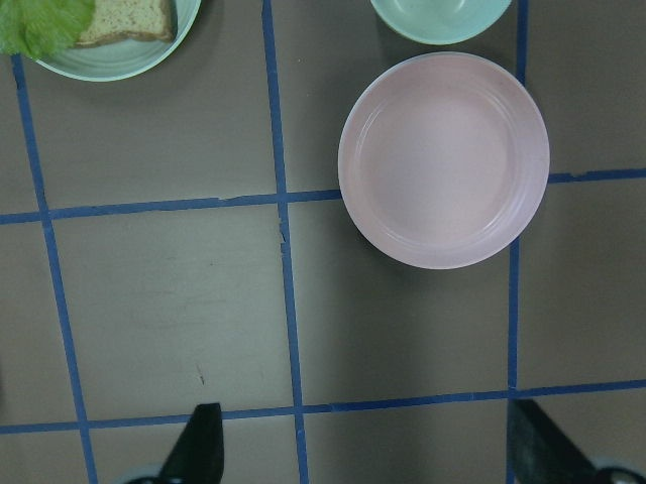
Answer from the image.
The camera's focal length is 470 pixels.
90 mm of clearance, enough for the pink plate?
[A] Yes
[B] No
B
